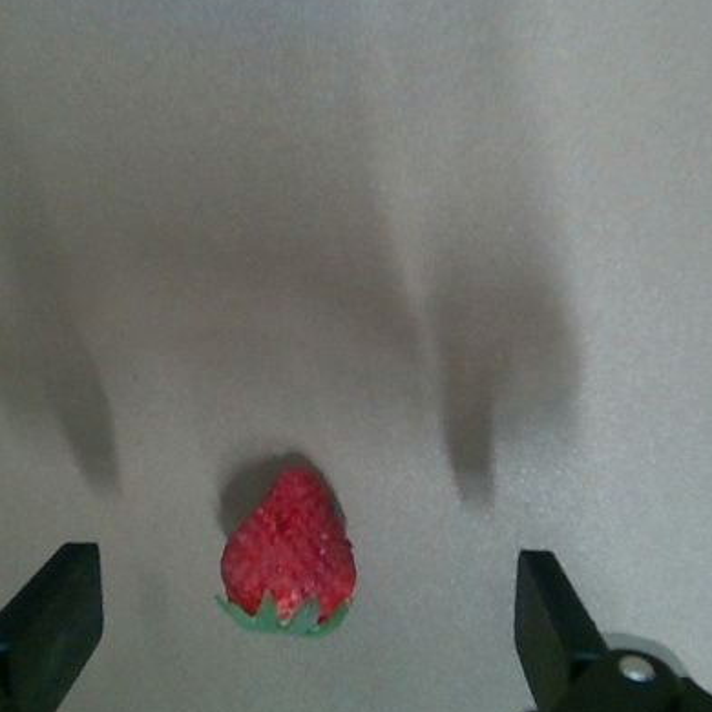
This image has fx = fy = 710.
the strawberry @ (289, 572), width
3 centimeters
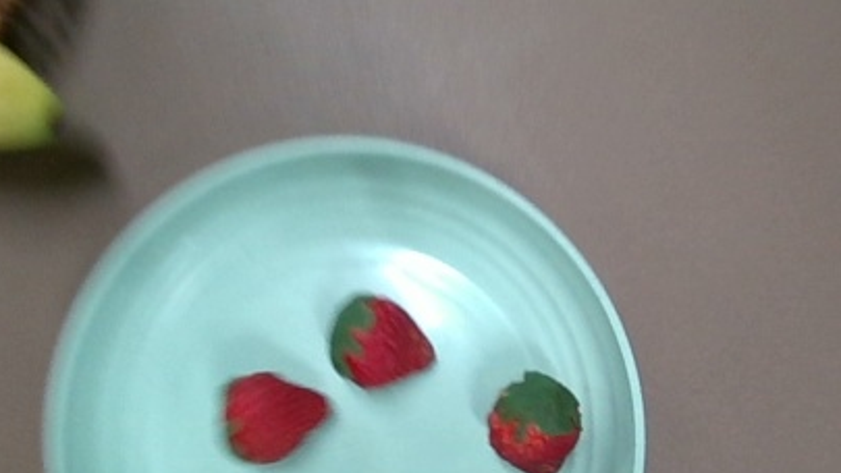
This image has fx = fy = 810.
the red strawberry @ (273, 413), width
3 centimeters
